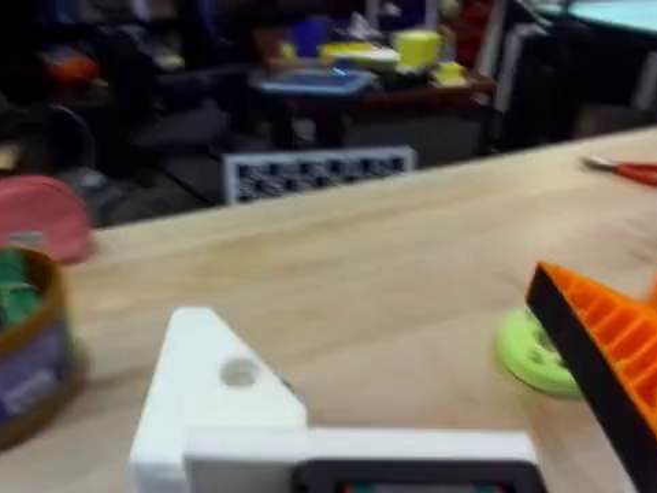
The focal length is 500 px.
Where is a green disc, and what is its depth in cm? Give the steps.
Position in the image: (531, 360)
Opposite edges: (506, 319), (552, 393)
Size in the image = √((552 - 506)² + (393 - 319)²) = 87 px
Physical size ≈ 7.0 cm
Distance from the camera = focal length × physical size / size in the image = 500 × 7.0 / 87 = 40.2 cm
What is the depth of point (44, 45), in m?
3.408
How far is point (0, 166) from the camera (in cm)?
277.4
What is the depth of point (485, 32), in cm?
340.8
